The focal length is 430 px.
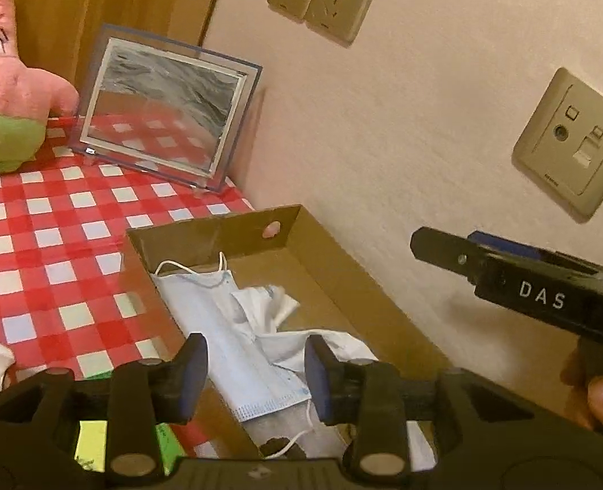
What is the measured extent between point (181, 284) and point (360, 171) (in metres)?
0.22

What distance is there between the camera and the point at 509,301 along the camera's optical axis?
171 millimetres

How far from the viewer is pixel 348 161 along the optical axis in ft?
1.49

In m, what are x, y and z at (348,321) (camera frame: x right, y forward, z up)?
(0.052, 0.460, -0.083)

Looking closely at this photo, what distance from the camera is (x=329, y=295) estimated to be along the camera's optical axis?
1.559 ft

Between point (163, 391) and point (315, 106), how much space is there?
0.44m

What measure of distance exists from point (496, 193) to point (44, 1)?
0.60 m

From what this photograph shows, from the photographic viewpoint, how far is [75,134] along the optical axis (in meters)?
0.49

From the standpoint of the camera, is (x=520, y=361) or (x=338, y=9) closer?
(x=520, y=361)

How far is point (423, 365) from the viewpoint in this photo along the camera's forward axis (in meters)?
0.40

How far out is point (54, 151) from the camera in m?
0.49

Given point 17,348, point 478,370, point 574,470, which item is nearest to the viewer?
point 574,470

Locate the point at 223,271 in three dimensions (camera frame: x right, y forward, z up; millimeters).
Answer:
(-82, 442, -28)

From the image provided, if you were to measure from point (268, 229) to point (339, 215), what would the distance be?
0.08m

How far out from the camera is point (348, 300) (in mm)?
458

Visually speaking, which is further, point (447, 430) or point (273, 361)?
point (273, 361)

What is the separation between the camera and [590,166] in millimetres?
263

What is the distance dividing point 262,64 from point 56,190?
31.6 centimetres

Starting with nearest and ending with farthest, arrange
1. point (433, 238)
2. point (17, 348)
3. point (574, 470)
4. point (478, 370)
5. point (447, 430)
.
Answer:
point (574, 470)
point (447, 430)
point (433, 238)
point (17, 348)
point (478, 370)

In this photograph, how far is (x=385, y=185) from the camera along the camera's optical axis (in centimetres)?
42.2

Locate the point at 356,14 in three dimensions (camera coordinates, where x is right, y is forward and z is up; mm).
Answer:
(64, 406, 246)

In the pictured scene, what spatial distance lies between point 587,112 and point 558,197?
2.84 inches
